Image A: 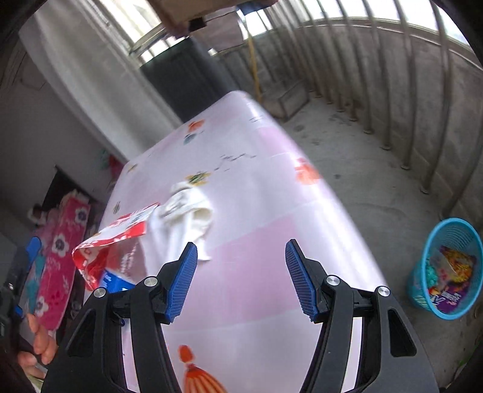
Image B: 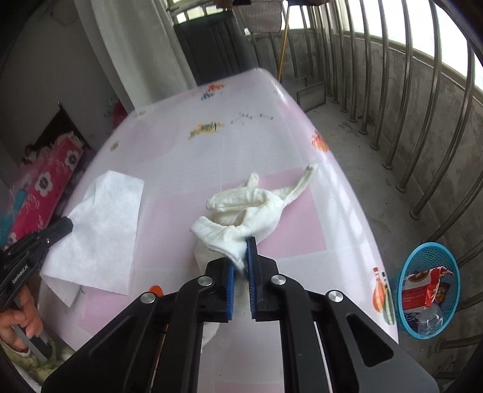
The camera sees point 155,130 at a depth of 39.8 cm.
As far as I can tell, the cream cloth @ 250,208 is 13.3 cm from the camera.
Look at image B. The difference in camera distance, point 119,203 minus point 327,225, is 5.0 cm.
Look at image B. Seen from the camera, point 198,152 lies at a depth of 27.7 cm.
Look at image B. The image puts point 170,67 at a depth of 73.9 cm.
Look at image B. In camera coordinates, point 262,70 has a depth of 52.7 cm.
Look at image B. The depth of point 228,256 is 10.4 cm.
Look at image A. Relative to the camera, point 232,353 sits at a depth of 13.2 cm.
